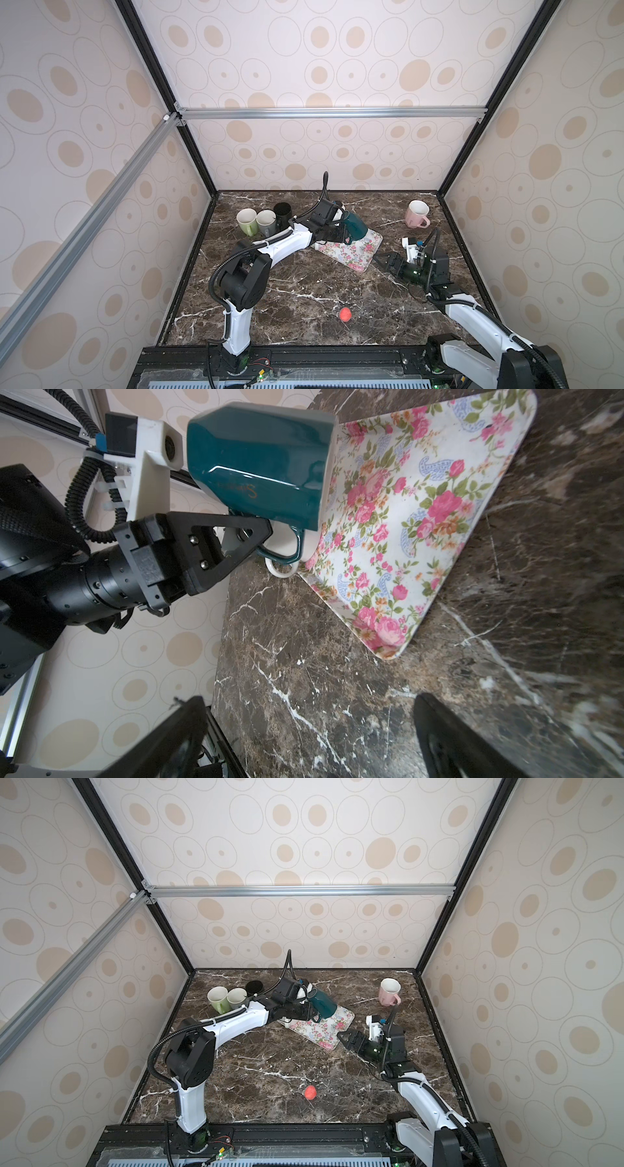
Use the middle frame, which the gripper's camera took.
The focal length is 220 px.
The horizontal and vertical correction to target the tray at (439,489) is 0.116 meters to the right and 0.069 meters up.
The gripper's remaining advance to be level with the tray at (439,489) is 0.145 meters.
